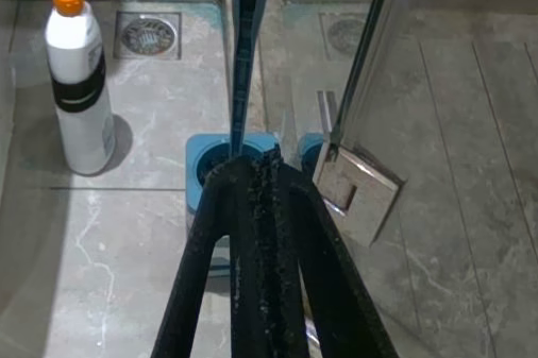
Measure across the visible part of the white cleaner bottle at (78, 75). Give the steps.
Real size ~ 5.6 cm
Endpoints: (52, 80), (104, 72)
Apparent size = sqrt((104 - 52)**2 + (80 - 72)**2) = 53 px
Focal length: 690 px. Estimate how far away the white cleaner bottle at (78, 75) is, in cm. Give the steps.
Depth = focal length * real size / apparent size = 690 * 5.6 / 53 = 72.9 cm
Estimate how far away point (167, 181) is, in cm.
85.1
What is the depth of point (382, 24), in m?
0.40
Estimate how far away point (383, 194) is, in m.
0.49
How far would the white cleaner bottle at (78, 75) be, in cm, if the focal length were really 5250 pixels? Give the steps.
Depth = focal length * real size / apparent size = 5250 * 5.6 / 53 = 554.7 cm
